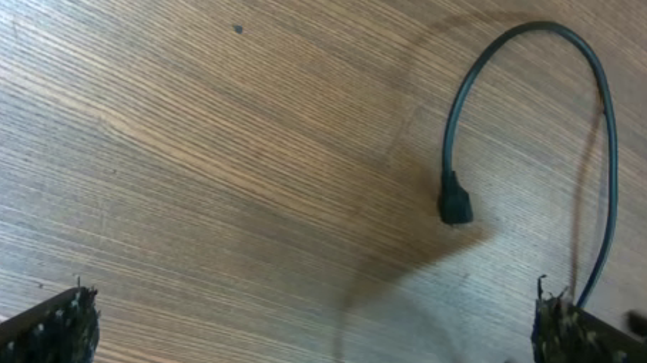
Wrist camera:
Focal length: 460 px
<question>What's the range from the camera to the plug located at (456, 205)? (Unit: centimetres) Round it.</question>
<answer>32 centimeters</answer>
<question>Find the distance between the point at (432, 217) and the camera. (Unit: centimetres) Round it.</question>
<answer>32 centimeters</answer>
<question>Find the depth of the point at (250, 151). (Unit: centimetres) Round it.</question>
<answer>28 centimeters</answer>
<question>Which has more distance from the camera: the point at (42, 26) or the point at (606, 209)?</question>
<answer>The point at (606, 209)</answer>
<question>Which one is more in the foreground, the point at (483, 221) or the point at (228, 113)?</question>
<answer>The point at (228, 113)</answer>
